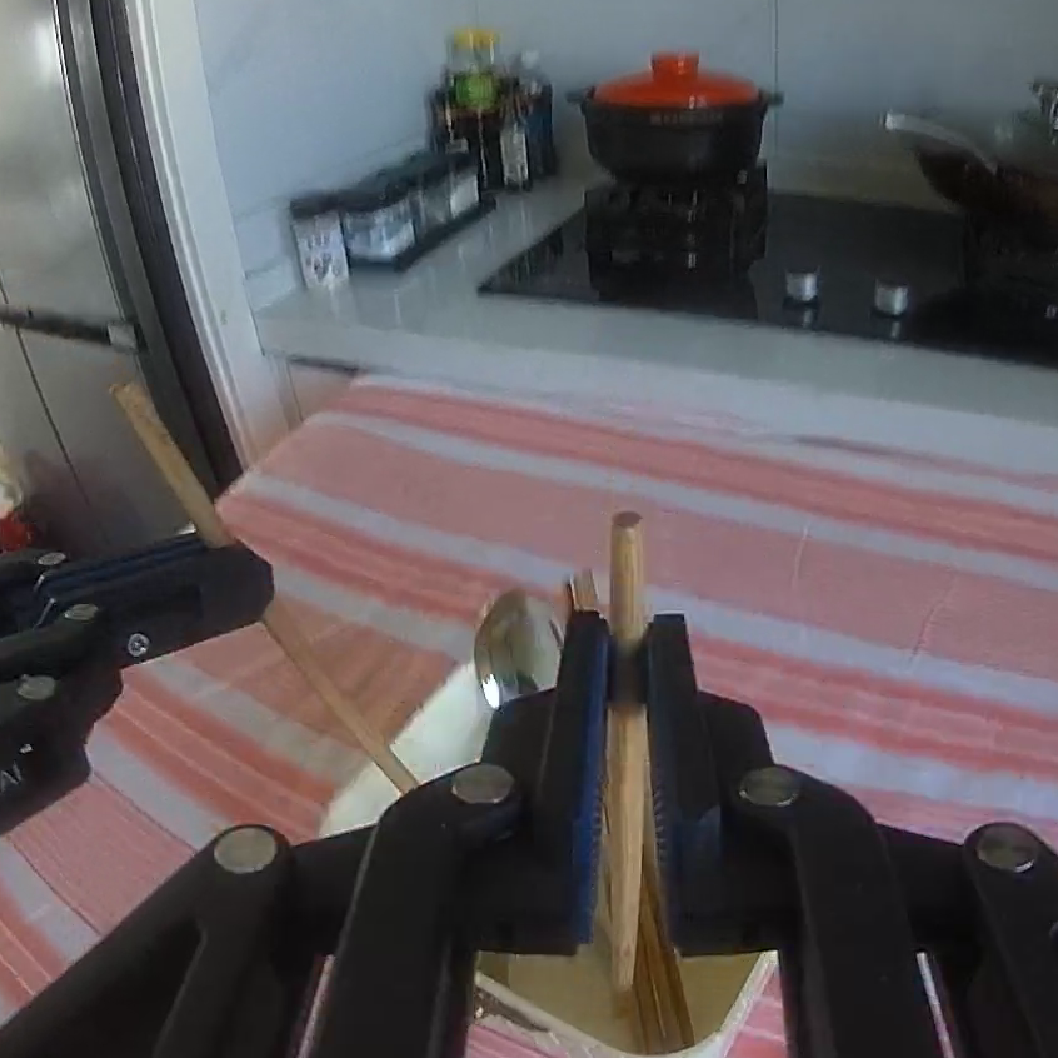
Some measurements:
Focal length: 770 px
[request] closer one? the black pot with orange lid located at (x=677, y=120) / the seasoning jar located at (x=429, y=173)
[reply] The black pot with orange lid
